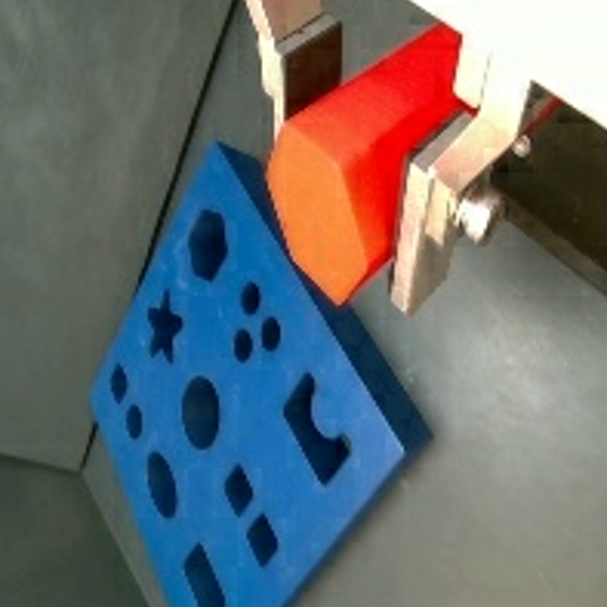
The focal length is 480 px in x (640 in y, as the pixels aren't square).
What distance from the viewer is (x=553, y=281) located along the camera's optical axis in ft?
0.924

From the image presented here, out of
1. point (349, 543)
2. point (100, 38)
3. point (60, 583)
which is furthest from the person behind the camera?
point (60, 583)

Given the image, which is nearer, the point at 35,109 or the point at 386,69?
the point at 386,69

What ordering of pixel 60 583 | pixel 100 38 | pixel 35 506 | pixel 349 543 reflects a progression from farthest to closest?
pixel 35 506, pixel 60 583, pixel 100 38, pixel 349 543

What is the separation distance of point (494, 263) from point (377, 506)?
0.498 ft

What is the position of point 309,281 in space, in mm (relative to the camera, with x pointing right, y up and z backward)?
(5, 11, -335)

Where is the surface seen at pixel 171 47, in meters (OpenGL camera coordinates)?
(-0.116, 0.169, -0.433)

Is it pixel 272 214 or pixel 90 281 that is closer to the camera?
pixel 272 214

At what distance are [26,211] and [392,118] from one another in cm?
43.5

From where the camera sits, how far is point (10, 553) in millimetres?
475

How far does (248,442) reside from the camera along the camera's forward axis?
0.350 m

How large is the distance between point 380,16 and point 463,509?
26.7cm

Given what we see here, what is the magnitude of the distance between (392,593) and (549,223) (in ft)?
0.704

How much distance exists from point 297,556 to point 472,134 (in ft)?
0.886

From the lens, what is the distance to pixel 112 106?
441mm

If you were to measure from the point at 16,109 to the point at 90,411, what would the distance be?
0.237m

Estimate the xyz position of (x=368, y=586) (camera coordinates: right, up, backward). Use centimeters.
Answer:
(4.8, -15.6, -34.6)

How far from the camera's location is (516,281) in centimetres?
29.4

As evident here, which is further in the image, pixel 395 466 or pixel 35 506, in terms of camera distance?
pixel 35 506

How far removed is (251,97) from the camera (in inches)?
16.68

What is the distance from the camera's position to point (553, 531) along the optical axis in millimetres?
277

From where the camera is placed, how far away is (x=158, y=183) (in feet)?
1.535

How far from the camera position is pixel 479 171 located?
102 millimetres
